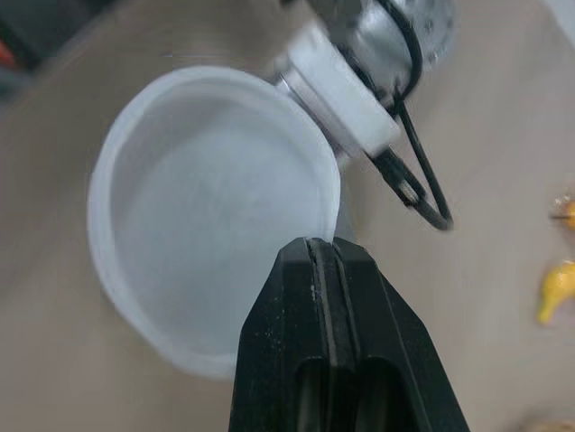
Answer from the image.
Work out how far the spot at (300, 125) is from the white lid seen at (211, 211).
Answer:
Roughly 3.8 cm.
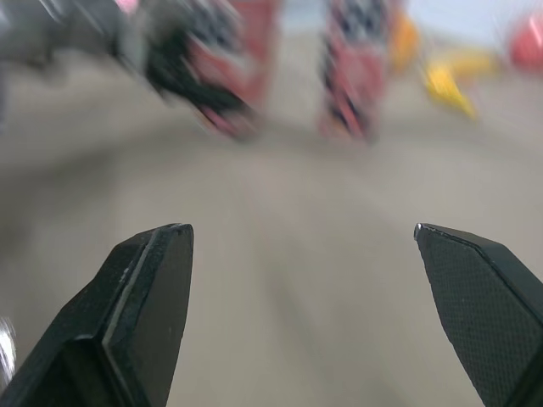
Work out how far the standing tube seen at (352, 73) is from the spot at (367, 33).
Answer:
Roughly 3.5 cm.
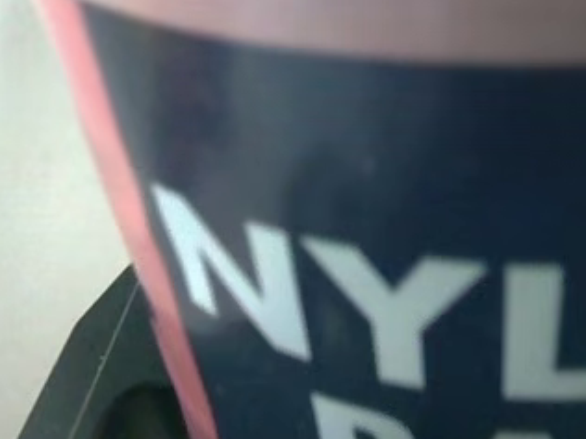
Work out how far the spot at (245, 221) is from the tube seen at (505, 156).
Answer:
Roughly 1.8 cm.
